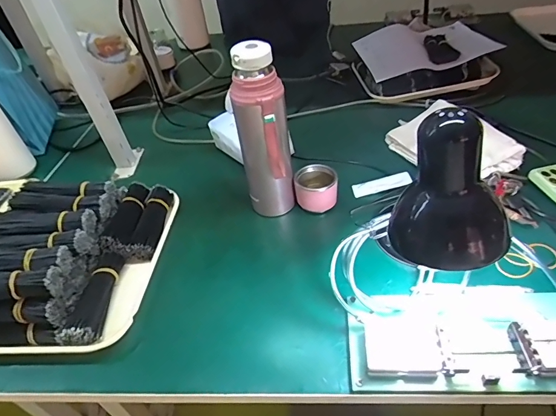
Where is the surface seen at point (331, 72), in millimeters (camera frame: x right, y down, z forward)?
(138, -345, 983)

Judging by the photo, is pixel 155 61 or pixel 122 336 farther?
pixel 155 61

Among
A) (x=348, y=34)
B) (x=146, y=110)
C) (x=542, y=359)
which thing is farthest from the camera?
(x=348, y=34)

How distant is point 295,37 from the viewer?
1080 millimetres

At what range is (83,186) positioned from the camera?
60.8 centimetres

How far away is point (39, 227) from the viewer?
54.6cm

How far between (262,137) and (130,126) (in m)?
0.472

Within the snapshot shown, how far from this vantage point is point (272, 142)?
539 millimetres

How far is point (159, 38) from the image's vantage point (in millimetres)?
1166

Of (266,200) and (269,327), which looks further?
(266,200)

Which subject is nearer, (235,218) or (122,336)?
(122,336)

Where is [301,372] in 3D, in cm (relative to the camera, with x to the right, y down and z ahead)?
(2.8, 18.8, 44.3)

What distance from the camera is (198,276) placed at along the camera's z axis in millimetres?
566

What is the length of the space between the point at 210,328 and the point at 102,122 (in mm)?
437

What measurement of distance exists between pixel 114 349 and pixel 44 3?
506mm

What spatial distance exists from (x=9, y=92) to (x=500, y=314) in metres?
0.939

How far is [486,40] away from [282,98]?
2.100 ft

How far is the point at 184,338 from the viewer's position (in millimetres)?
505

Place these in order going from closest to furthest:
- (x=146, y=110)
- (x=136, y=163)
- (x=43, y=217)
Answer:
(x=43, y=217) → (x=136, y=163) → (x=146, y=110)

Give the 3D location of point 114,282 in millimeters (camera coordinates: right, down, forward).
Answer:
(-224, 103, 548)

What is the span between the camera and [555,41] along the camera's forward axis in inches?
39.44

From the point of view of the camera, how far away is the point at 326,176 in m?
0.633

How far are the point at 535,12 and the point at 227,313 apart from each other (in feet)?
4.421
